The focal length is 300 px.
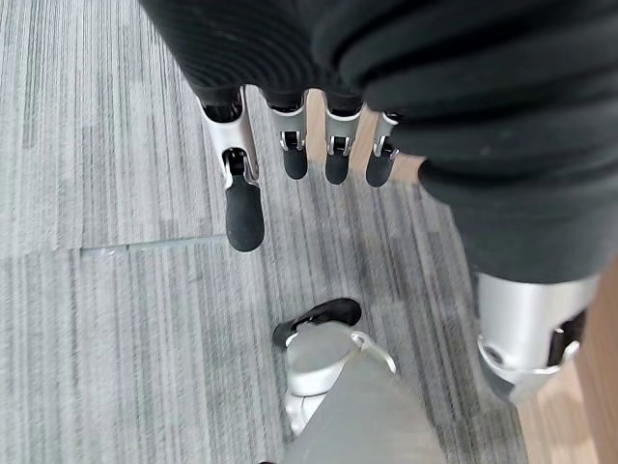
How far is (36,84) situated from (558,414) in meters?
1.24

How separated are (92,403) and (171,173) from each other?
0.44 meters

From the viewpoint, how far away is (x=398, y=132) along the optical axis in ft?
0.21

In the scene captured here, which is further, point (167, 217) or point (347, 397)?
point (167, 217)

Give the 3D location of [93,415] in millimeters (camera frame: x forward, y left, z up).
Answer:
(506, 374, -278)

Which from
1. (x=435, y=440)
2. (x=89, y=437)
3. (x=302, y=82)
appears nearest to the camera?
(x=302, y=82)

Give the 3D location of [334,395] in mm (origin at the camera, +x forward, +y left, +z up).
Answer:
(226, -14, -110)

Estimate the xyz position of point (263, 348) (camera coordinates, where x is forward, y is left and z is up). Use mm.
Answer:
(574, 100, -188)

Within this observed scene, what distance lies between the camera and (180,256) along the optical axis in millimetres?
584

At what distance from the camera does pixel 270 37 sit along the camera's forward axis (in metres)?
0.06

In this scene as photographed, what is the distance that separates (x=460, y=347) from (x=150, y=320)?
0.62m

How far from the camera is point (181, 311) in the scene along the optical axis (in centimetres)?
56.4

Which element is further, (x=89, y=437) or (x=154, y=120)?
(x=154, y=120)

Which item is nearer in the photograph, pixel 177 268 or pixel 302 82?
pixel 302 82

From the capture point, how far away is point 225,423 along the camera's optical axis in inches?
21.14

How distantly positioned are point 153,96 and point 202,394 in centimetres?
61.4

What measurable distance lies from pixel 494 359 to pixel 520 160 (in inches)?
2.10

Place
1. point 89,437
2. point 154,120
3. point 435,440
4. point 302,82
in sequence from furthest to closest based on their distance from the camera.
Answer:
point 154,120 → point 89,437 → point 435,440 → point 302,82

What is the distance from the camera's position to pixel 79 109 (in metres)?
0.62

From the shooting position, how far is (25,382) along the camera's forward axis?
500 millimetres

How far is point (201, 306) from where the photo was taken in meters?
0.57

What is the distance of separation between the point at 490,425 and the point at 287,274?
20.58 inches

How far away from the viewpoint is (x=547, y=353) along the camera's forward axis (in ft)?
0.23
